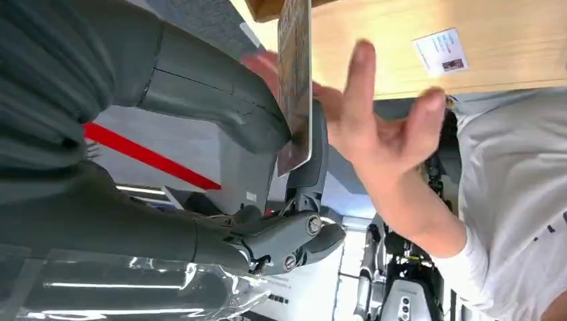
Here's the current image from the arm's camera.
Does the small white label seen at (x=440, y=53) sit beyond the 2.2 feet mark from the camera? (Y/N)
N
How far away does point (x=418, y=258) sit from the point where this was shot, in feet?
5.6
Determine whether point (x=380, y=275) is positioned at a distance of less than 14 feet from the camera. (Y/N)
Y
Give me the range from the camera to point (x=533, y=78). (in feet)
1.3
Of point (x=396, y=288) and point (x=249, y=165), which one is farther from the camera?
point (x=396, y=288)
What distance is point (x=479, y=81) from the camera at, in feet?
1.4
